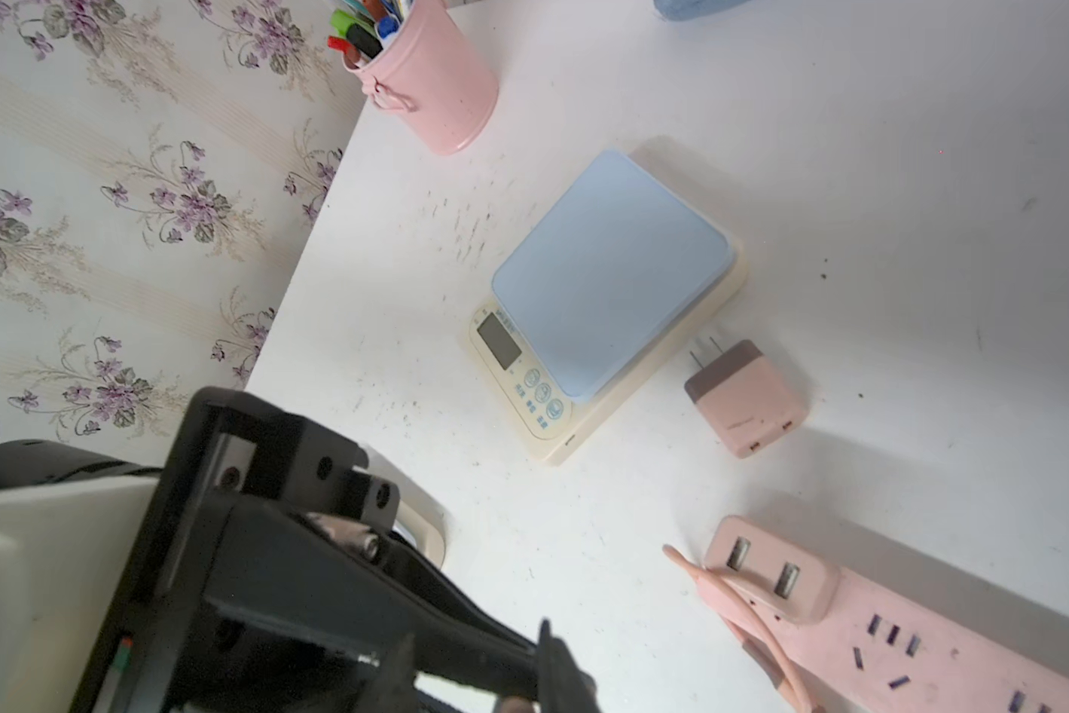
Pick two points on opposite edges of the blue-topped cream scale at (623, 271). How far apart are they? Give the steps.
True size ≈ 12.8 cm
Opposite edges: (522, 242), (656, 369)
Apparent size = √((656 − 522)² + (369 − 242)²) = 185 px
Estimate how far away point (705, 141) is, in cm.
34.3
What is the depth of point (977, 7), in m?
0.268
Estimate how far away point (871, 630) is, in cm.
20.7
